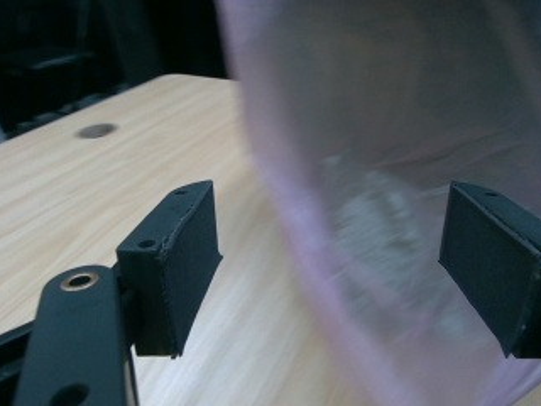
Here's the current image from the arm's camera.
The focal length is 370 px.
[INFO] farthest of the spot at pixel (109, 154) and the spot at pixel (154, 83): The spot at pixel (154, 83)
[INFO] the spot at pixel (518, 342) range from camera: 0.072 m
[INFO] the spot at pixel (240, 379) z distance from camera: 0.208 m
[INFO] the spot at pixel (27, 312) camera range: 0.259 m
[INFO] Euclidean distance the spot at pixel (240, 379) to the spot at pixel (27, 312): 0.157 m
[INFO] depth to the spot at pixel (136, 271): 0.074 m
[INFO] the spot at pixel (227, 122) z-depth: 0.504 m
